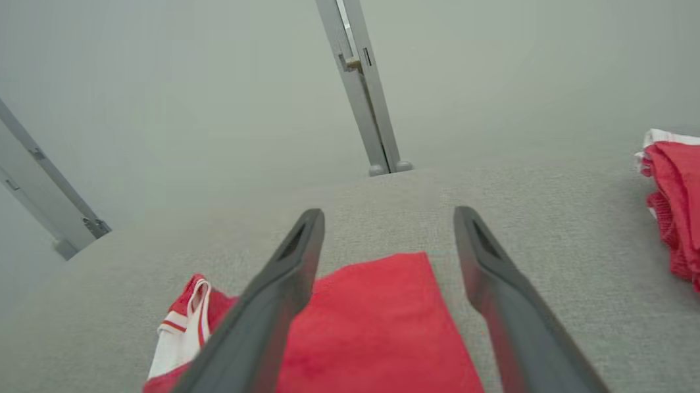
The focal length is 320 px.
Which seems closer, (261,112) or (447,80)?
(447,80)

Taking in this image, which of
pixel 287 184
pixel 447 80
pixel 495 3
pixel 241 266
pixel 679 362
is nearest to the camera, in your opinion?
pixel 679 362

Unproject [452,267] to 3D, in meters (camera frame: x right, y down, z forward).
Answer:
(0.088, 0.061, 0.275)

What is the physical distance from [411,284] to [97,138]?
1059 mm

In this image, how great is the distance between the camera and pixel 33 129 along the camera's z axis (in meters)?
0.981

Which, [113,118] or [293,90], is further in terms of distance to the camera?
[113,118]

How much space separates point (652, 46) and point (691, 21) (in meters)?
0.068

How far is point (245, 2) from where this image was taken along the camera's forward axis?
0.650 metres

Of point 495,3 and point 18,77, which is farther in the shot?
point 18,77

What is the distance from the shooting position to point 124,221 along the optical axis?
1.128 metres

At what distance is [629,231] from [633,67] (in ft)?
1.666

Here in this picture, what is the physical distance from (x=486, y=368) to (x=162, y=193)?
1.042 metres

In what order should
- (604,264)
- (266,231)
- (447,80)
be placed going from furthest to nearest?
1. (447,80)
2. (266,231)
3. (604,264)

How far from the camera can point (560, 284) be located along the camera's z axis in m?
0.231

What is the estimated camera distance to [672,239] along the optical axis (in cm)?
21.2

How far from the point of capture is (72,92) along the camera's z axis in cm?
87.3

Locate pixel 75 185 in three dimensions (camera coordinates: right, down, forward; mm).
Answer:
(-883, -35, 1082)

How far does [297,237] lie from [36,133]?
1.292 m

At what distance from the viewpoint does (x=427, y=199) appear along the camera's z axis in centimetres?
37.1

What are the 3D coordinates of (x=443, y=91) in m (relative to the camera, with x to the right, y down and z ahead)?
(0.195, -0.221, 0.660)

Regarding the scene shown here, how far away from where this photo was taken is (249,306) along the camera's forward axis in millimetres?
74

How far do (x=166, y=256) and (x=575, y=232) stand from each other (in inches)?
18.99

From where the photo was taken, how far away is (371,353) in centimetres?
20.3
